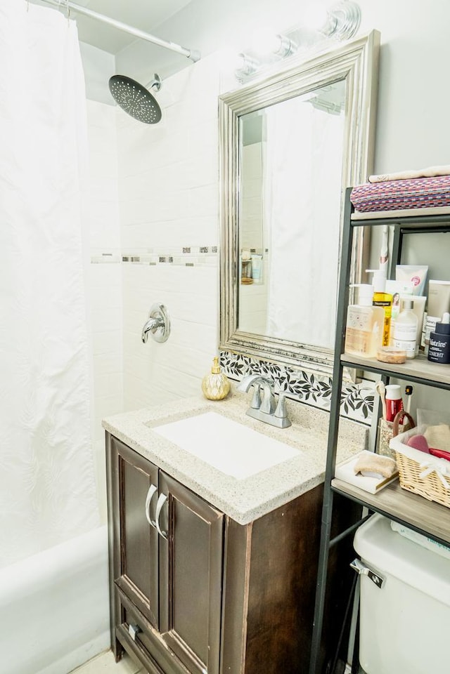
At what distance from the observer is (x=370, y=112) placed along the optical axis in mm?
1148

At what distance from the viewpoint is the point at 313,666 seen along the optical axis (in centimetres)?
115

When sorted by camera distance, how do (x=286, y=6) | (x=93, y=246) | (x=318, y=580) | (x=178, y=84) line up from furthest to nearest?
(x=93, y=246) > (x=178, y=84) > (x=286, y=6) > (x=318, y=580)

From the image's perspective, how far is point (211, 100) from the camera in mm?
1632

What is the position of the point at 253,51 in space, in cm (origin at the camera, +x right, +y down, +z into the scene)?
(9, -94, 140)

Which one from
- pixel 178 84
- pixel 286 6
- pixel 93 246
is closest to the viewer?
pixel 286 6

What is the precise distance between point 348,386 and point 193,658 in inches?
34.7

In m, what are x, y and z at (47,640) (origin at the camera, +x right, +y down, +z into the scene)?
(-0.59, 1.01, 1.42)

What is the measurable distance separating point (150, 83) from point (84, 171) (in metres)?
0.63

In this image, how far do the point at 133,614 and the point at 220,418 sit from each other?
0.71 meters

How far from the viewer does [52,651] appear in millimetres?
1446

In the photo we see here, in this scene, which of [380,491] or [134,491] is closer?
[380,491]

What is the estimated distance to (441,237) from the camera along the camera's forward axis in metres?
1.08

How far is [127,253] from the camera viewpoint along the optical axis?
7.30 ft

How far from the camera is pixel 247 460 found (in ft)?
4.43

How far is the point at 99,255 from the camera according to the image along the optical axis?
2.22 m

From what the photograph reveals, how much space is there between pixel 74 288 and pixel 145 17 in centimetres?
124

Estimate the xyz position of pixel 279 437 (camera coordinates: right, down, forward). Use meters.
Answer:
(0.17, 0.32, 1.37)

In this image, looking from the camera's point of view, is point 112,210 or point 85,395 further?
point 112,210

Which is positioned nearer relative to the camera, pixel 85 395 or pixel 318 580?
pixel 318 580

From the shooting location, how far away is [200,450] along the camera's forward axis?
139cm

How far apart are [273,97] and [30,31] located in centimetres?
80

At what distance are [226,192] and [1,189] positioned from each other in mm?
751
